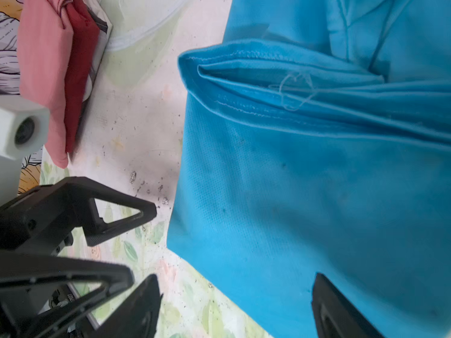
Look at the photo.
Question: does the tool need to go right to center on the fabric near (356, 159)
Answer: Yes

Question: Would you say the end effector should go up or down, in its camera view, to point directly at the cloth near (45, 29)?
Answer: Up

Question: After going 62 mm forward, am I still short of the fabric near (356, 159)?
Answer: No

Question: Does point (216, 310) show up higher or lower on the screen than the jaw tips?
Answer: Lower

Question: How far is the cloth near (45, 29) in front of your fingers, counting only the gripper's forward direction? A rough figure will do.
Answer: 279 mm

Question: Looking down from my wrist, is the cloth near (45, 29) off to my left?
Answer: Yes

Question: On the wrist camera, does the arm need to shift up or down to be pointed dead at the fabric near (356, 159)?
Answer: Up

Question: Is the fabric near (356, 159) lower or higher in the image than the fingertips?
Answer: Higher

